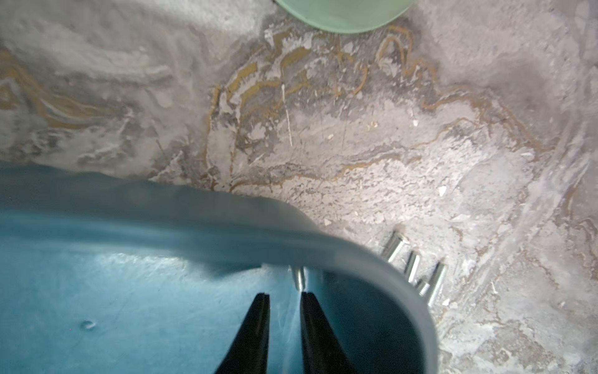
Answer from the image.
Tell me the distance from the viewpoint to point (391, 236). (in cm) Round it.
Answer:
13
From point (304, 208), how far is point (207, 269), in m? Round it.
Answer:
0.06
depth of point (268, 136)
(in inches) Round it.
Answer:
4
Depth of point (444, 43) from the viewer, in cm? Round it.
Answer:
11
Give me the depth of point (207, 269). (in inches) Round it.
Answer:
4
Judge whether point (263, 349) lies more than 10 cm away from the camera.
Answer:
no
